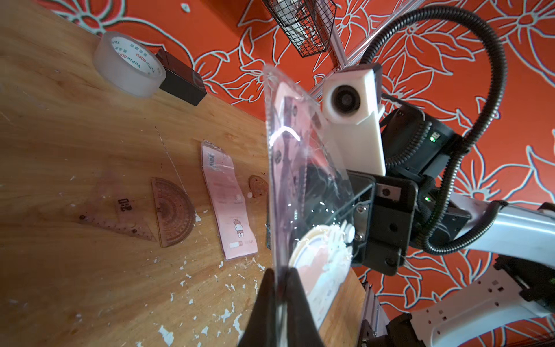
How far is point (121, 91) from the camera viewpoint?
1.094 ft

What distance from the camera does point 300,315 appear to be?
0.219ft

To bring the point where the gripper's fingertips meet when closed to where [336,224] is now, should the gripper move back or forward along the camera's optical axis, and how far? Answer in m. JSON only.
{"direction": "forward", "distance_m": 0.032}

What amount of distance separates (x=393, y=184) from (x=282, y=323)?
13.0 centimetres

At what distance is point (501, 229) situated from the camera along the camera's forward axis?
0.24 m

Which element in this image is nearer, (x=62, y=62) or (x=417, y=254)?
(x=62, y=62)

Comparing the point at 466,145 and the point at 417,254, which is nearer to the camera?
the point at 466,145

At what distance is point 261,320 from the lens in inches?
2.55

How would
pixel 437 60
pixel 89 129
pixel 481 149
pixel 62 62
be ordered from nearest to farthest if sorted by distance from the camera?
pixel 89 129 < pixel 62 62 < pixel 481 149 < pixel 437 60

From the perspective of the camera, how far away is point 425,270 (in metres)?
0.66

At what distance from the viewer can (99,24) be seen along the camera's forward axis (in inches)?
14.74

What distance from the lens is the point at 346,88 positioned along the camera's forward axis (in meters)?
0.14

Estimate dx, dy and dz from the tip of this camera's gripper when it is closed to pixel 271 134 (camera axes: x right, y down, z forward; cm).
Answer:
(-0.4, -6.2, -2.0)

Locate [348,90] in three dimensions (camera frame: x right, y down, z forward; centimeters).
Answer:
(4.8, -5.1, 13.8)

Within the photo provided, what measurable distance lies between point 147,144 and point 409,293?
2.900 feet

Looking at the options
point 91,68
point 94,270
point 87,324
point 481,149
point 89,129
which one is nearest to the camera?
point 87,324

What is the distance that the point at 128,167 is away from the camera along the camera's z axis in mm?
268

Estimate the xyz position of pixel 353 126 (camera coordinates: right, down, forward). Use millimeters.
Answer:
(56, -30, 149)

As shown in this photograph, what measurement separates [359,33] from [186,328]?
3.084 feet

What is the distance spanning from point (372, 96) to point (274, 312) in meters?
0.13

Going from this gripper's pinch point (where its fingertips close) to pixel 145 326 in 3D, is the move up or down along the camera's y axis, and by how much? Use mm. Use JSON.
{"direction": "down", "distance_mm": 97}

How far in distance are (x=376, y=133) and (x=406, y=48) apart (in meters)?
0.84

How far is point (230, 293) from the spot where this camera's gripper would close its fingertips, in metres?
0.23

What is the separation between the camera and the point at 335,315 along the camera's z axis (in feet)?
1.47

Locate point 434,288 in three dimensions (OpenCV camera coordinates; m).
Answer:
(0.512, 0.376, 0.648)

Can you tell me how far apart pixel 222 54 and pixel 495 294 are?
775mm

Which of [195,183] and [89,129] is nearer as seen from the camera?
[89,129]
